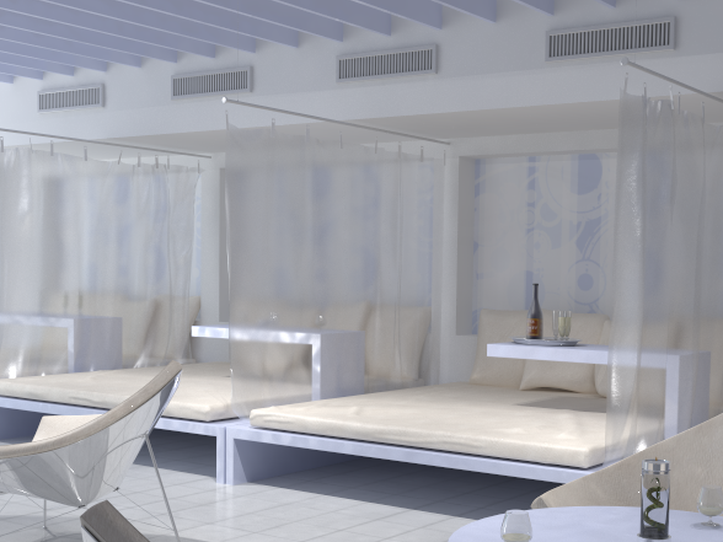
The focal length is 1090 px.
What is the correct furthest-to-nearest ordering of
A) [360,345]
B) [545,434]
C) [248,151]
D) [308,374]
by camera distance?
[360,345], [308,374], [248,151], [545,434]

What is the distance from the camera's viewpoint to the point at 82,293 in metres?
7.68

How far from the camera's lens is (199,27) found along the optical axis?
661cm

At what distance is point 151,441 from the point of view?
7081mm

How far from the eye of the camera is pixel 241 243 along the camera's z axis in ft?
18.9

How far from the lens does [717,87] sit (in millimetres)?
5115

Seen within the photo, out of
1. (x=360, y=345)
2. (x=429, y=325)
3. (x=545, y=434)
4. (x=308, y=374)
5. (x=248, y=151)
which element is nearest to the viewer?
(x=545, y=434)

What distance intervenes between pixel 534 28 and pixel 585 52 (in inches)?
13.8

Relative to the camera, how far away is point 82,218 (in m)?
7.67

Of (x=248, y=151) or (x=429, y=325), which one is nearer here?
(x=248, y=151)

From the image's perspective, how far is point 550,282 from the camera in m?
7.01

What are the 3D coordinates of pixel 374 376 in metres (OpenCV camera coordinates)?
(0.08, 0.65, 6.71)

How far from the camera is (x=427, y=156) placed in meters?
7.38

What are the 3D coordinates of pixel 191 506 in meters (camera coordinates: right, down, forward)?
(-0.79, 1.11, 5.14)

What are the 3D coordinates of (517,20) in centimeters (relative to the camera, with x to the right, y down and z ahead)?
(82, -132, 581)

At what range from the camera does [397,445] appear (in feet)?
16.7

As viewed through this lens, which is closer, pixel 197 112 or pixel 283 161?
pixel 283 161

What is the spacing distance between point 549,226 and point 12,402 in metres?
3.50

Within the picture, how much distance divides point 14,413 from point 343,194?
2.65 m

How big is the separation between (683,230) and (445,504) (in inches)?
67.5

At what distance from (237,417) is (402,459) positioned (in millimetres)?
1380

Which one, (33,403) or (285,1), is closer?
(285,1)

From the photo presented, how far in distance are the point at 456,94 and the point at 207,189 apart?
3156mm
